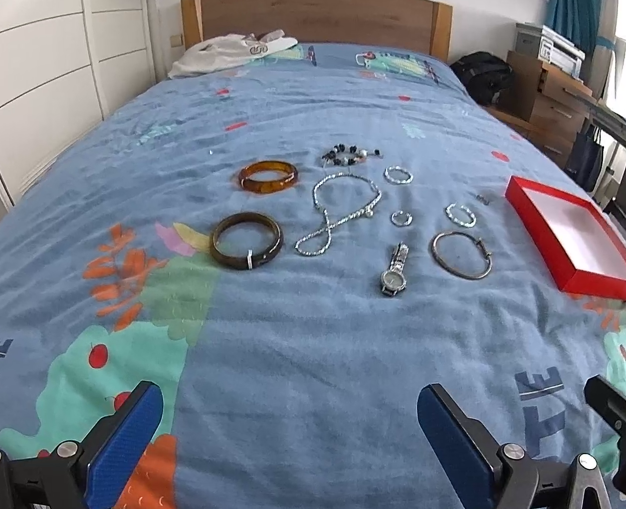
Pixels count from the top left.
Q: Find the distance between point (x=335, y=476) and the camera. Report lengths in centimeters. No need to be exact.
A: Its depth is about 15 centimeters.
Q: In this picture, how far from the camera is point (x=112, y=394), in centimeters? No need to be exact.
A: It's 18 centimeters away.
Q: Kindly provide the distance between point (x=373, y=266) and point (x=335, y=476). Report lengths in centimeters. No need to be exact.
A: I get 19 centimeters.
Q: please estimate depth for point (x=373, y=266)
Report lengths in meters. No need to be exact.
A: Point (x=373, y=266) sits about 0.29 meters away.
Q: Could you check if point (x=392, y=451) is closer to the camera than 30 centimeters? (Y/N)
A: Y
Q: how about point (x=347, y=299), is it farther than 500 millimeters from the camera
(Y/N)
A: N
